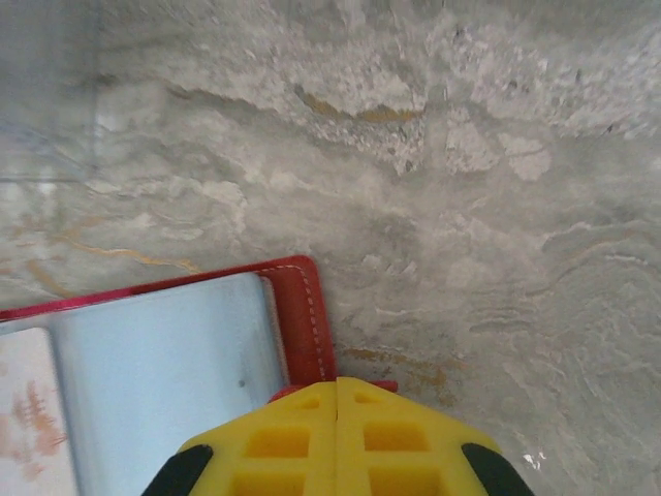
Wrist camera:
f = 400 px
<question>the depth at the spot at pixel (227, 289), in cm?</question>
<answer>I'd estimate 12.2 centimetres.</answer>
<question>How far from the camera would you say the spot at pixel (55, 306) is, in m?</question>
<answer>Its depth is about 0.130 metres.</answer>
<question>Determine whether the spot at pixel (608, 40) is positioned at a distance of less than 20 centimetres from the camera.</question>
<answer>Yes.</answer>
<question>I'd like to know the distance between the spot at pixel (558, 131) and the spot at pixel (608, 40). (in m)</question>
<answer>About 0.030 metres, straight-line.</answer>
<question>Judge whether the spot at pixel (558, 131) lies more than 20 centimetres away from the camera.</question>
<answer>No.</answer>
